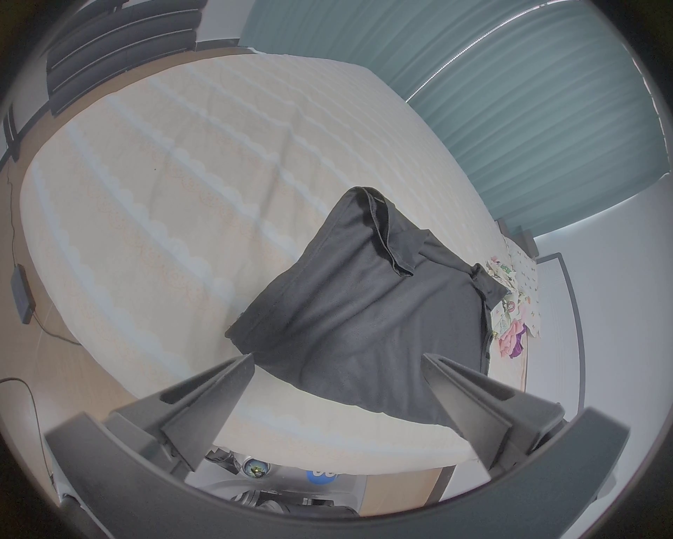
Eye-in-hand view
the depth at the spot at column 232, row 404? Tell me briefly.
About 6.8 centimetres.
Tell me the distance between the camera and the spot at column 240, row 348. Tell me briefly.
Somewhere near 13.3 centimetres.
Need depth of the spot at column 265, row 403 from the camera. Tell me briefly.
Around 13.3 centimetres.
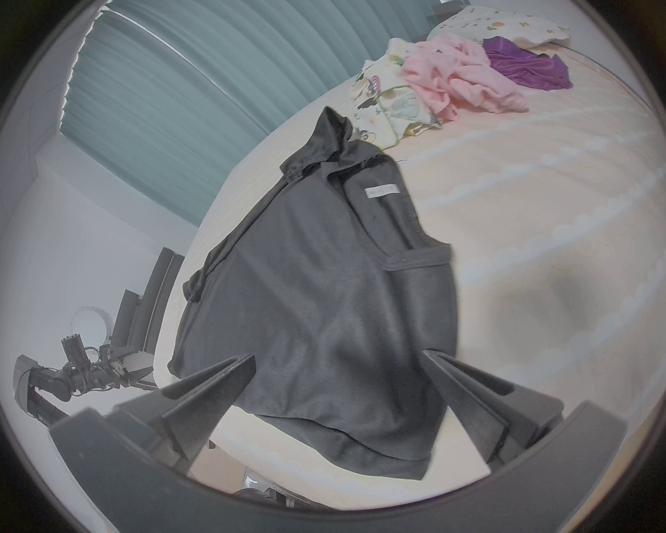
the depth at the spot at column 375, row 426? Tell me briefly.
About 9.3 centimetres.
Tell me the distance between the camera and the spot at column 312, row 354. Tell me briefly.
Somewhere near 14.8 centimetres.
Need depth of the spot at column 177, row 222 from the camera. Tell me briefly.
Around 183.2 centimetres.
